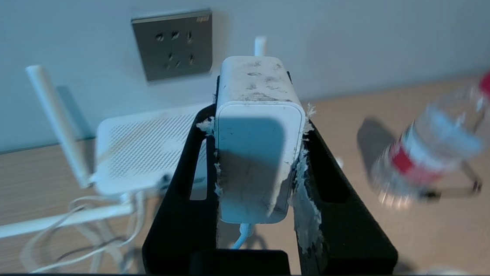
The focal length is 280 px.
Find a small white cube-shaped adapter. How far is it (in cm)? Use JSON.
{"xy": [260, 117], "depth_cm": 9.2}
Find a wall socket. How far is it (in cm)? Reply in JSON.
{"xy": [173, 36], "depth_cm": 30.7}
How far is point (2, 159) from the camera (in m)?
0.398
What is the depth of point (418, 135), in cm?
29.9
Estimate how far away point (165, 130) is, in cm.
39.3
